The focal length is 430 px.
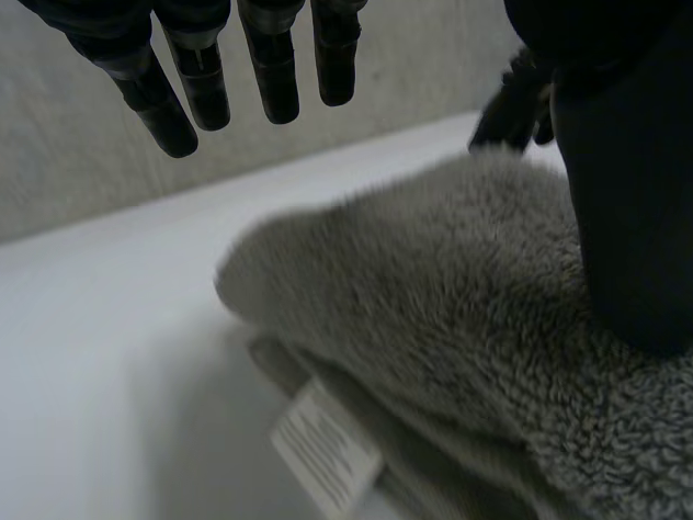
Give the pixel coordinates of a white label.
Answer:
(327, 450)

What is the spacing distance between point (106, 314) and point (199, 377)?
13.6 cm

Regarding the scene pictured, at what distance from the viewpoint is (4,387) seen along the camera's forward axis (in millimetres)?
333

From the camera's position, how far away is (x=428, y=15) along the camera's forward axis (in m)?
0.785

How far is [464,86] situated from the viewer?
0.878m

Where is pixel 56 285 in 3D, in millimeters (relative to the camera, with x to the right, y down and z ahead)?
(-305, 27, 450)

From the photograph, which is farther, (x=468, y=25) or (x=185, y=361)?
(x=468, y=25)

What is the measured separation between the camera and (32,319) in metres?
0.402

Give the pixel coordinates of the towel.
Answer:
(435, 326)

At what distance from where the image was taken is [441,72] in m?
0.837

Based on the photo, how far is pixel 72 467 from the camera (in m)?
0.276

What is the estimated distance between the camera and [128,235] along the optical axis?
1.764 feet

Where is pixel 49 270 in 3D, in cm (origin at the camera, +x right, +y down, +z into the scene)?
(-33.1, 1.2, 47.7)

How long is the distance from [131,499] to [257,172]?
1.691 ft

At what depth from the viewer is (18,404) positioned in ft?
1.049

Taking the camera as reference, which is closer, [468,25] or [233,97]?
[233,97]

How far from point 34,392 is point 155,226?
0.875 ft

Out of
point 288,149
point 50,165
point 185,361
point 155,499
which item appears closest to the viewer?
point 155,499

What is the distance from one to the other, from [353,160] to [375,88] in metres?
0.165
